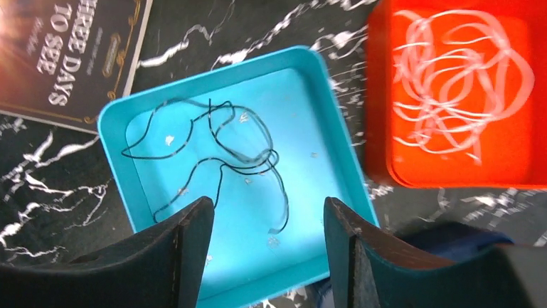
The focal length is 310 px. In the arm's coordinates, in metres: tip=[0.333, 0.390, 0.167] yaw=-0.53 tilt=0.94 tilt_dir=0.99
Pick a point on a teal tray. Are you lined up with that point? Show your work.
Teal tray: at (262, 263)
Spot straight below the gripper: (260, 196)
Gap right in the picture ~ 0.002 m
Gap up in the picture ~ -0.063 m
Picture right, in the arm's axes = (cos(yaw), sin(yaw)) = (cos(-0.53), sin(-0.53)) = (0.863, -0.506)
Picture up, in the arm's axes = (-sin(yaw), cos(yaw)) = (0.506, 0.863)
Move = gap right * picture right + gap up * picture up = 0.002 * (0.863, -0.506) + (-0.063) * (0.506, 0.863) = (-0.030, -0.055) m
Goal = tip + move = (0.333, 0.390) + (-0.030, -0.055) = (0.303, 0.335) m
Distance to move = sqrt((-0.030)**2 + (-0.055)**2) = 0.063 m
Lined up (within 0.02 m)? 0.063 >= 0.02, so no
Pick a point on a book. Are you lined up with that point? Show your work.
Book: at (61, 38)
Spot straight below the gripper: (260, 196)
Gap right in the picture ~ -0.177 m
Gap up in the picture ~ 0.141 m
Picture right, in the arm's axes = (cos(yaw), sin(yaw)) = (cos(-0.53), sin(-0.53)) = (0.863, -0.506)
Picture up, in the arm's axes = (-sin(yaw), cos(yaw)) = (0.506, 0.863)
Move = gap right * picture right + gap up * picture up = -0.177 * (0.863, -0.506) + 0.141 * (0.506, 0.863) = (-0.081, 0.211) m
Goal = tip + move = (0.333, 0.390) + (-0.081, 0.211) = (0.252, 0.601) m
Distance to move = sqrt((-0.081)**2 + 0.211**2) = 0.226 m
Lined up (within 0.02 m)? 0.226 >= 0.02, so no
